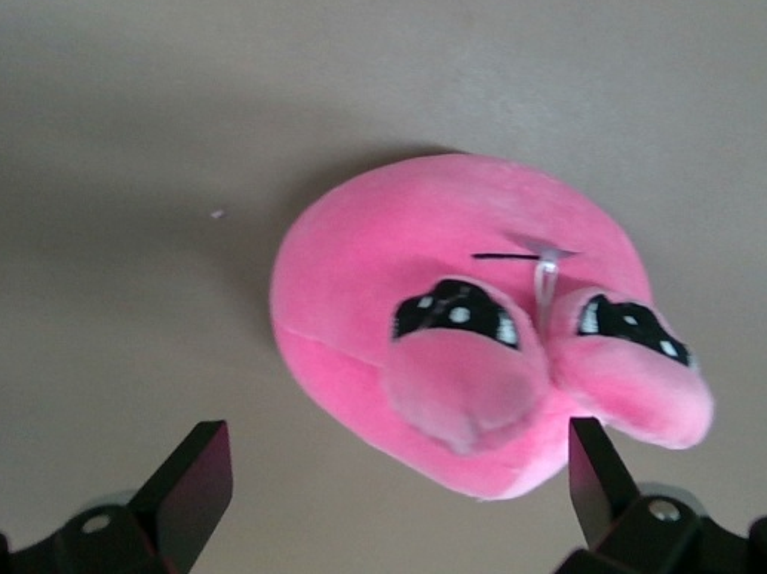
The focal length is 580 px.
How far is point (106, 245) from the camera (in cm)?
31.1
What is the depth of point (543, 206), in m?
0.256
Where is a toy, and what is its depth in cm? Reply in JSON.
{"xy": [462, 306], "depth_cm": 20.1}
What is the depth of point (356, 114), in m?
0.316
